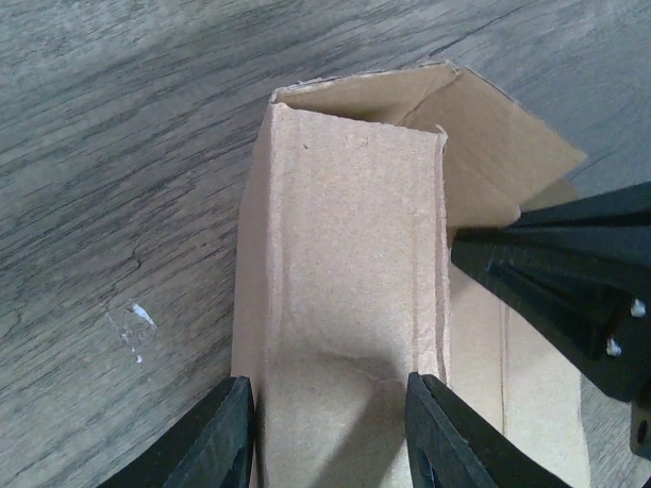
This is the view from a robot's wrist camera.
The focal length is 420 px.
I'm checking: the upright wall panel seen at (345,276) further than 5.9 cm from the camera?
yes
Could you check which is nearer to the camera, the point at (296,342) or the point at (586,340)?
the point at (296,342)
How far away does the point at (504,164) sit from the point where this was shot?
13.5 cm
Tell me the distance between the upright wall panel seen at (345,276) and the point at (514,48).
21.9 cm
How far does the camera sit from the point at (514,48)?
24.1 cm
